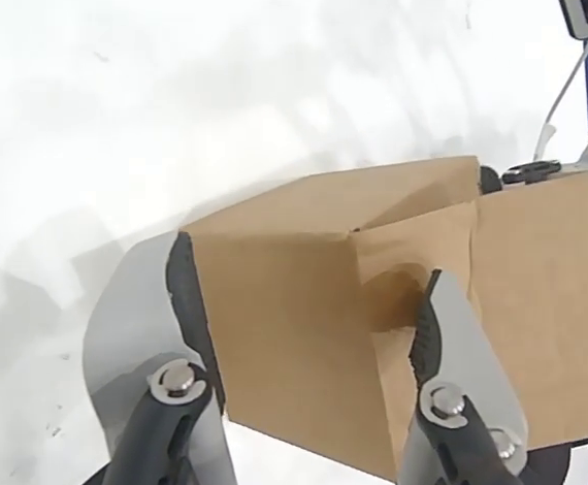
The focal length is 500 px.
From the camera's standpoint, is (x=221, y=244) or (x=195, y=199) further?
(x=195, y=199)

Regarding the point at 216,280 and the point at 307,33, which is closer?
the point at 216,280

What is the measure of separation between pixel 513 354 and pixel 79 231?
138 millimetres

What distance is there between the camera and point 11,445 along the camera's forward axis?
138mm

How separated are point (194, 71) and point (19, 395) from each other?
124 millimetres

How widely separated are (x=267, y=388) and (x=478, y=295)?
74 millimetres

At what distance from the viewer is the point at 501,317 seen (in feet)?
0.473

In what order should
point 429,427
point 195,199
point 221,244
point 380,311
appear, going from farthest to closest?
1. point 195,199
2. point 221,244
3. point 380,311
4. point 429,427

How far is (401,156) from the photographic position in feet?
0.948

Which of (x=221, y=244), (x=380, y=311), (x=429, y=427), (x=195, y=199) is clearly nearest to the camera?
(x=429, y=427)

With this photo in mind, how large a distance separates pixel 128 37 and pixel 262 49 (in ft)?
0.201

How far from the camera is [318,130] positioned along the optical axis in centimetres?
23.7

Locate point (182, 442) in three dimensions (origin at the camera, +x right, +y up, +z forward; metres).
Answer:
(-0.018, -0.033, 0.079)

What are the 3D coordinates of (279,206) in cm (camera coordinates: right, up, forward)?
(-0.5, 1.2, 17.7)

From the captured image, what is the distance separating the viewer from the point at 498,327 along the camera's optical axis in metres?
0.145

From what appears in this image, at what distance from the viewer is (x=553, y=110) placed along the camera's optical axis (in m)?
0.447

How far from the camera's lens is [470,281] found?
5.59 inches

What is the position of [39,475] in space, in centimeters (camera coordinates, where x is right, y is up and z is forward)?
(-7.7, -7.0, 14.3)

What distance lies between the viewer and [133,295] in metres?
0.104

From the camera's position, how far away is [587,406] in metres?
0.147

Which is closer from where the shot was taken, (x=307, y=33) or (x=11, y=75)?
(x=11, y=75)

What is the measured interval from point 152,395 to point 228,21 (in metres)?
0.159

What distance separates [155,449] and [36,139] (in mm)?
108
